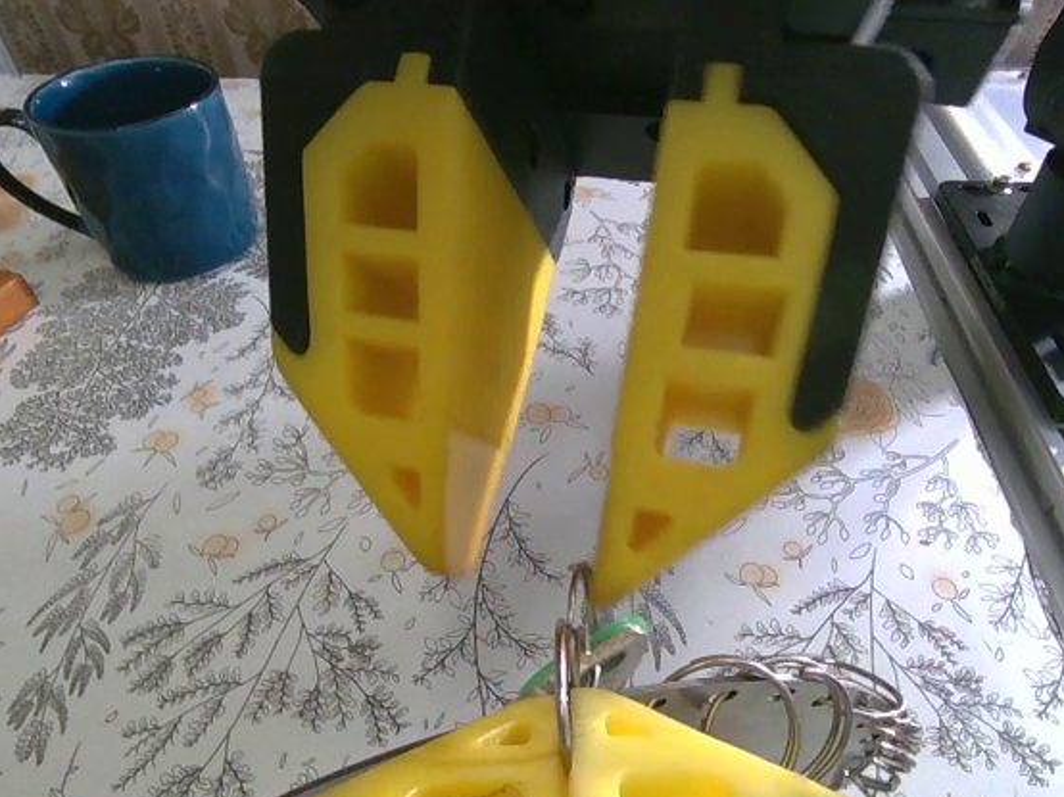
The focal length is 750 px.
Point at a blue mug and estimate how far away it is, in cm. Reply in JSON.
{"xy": [137, 160], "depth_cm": 34.5}
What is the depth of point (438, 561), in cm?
10.1
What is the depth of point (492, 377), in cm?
11.0
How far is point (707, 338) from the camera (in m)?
0.090
